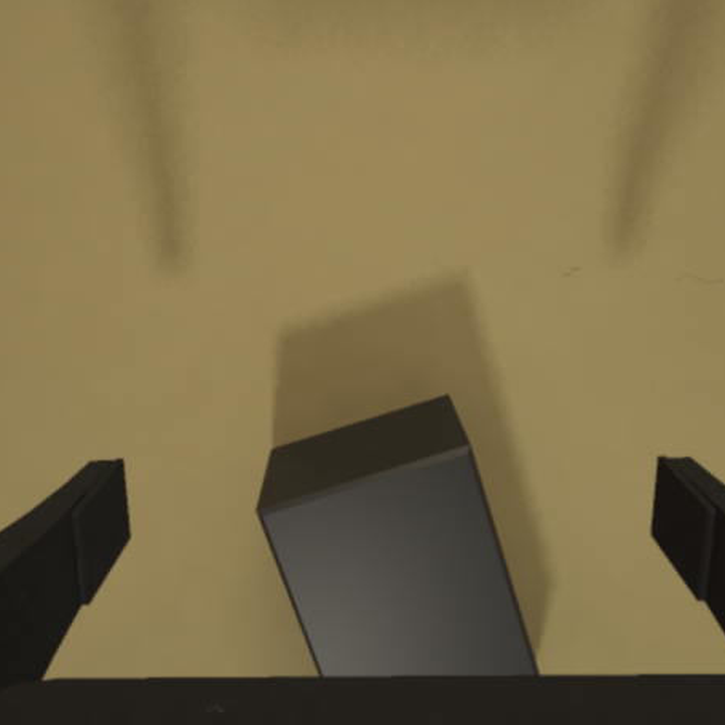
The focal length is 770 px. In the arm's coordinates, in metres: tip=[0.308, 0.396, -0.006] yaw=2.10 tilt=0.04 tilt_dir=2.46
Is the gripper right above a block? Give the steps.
Block: at (393, 550)
Spot straight below the gripper: (379, 408)
Gap right in the image ≈ 0.002 m
Gap up in the image ≈ -0.021 m
Image right, in the arm's axes = (cos(yaw), sin(yaw)) = (cos(2.10), sin(2.10)) = (-0.505, 0.863)
Image up, in the arm's axes = (-sin(yaw), cos(yaw)) = (-0.863, -0.505)
Move = gap right · image right + gap up · image up = 0.002 · (-0.505, 0.863) + (-0.021) · (-0.863, -0.505) = (0.017, 0.012) m
Target = tip + move = (0.308, 0.396) + (0.017, 0.012) = (0.325, 0.408) m
Length of the move = √(0.017² + 0.012²) = 0.021 m
Lined up (within 0.02 m)? 0.021 ≥ 0.02, so no
